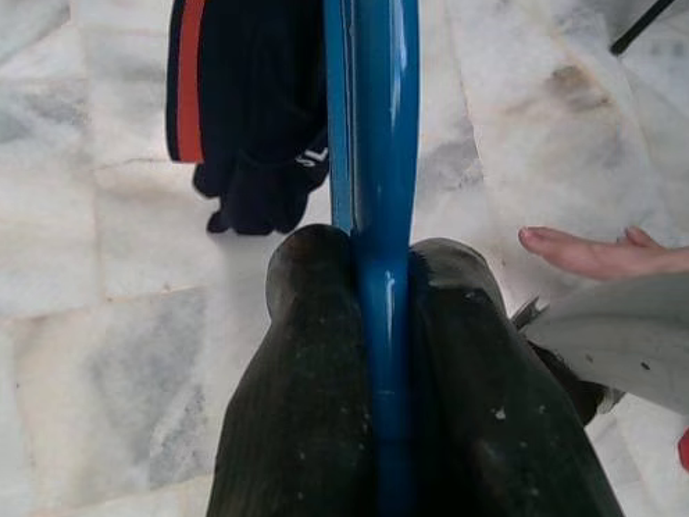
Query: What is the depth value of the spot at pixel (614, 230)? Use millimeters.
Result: 962 millimeters
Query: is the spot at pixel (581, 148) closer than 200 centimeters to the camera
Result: Yes
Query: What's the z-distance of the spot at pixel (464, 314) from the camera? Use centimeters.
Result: 7.1 centimeters
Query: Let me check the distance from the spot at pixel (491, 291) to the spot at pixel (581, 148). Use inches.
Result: 39.9 inches
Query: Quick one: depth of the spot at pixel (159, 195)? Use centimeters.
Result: 82.4 centimeters
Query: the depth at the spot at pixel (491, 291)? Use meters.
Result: 0.079 meters
